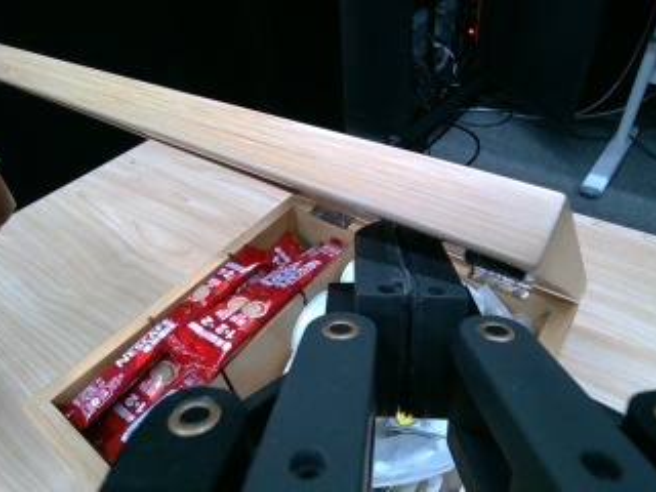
Q1. Would point x=83, y=185 be more than 100 centimetres from the camera in this shot?
A1. no

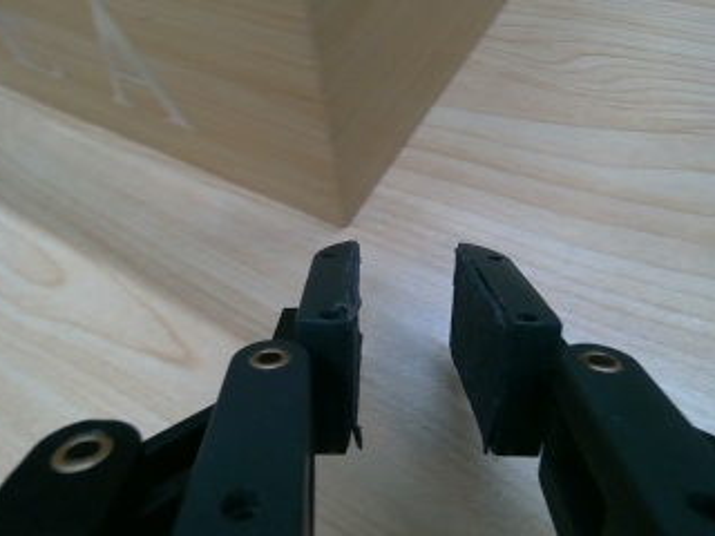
Q2. Would point x=394, y=501 be more than 5 centimetres from the camera in this shot?
A2. yes

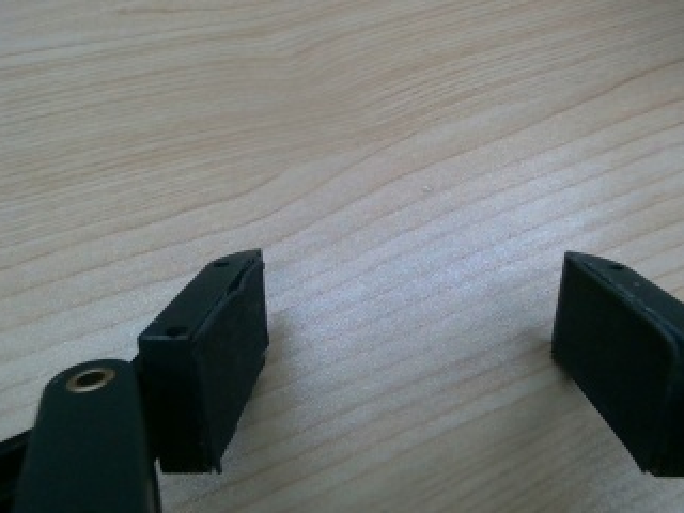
Q3. Would point x=80, y=39 be more than 30 centimetres from the camera in this shot?
A3. no

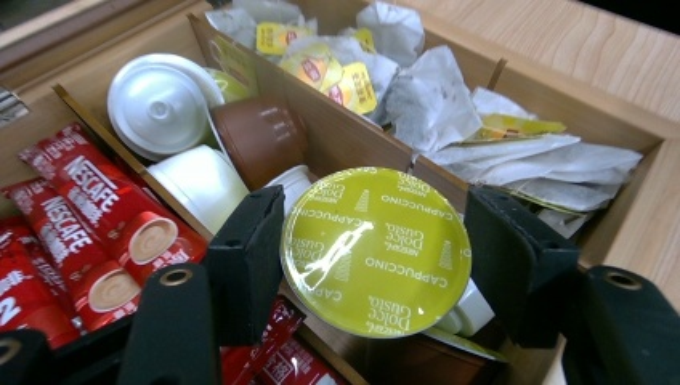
Q4. Would point x=380, y=199 be more than 20 centimetres from the camera in this shot?
A4. no

